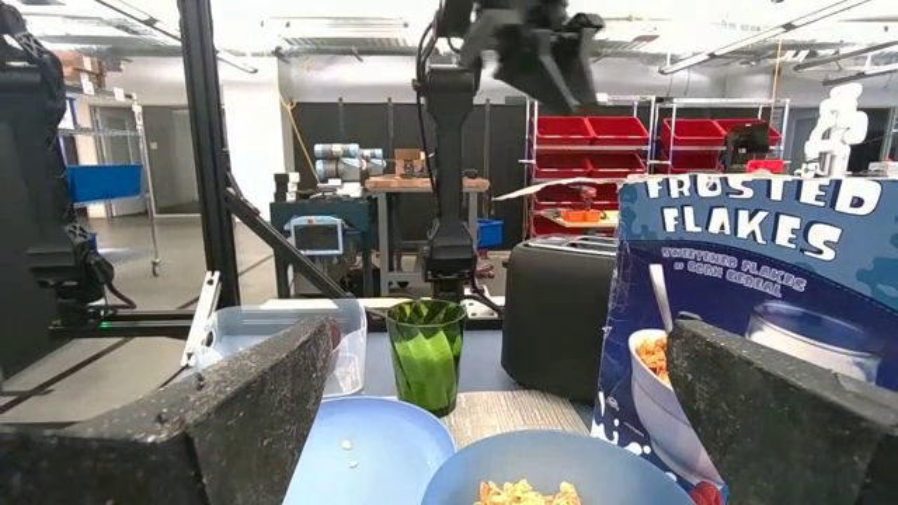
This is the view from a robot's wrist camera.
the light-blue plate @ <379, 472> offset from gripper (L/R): left 0.074 meters
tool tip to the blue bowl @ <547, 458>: 0.291 meters
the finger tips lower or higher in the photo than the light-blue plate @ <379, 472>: higher
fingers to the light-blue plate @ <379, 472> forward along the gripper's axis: 0.209 meters
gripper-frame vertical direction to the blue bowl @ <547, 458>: down
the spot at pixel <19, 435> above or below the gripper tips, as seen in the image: below
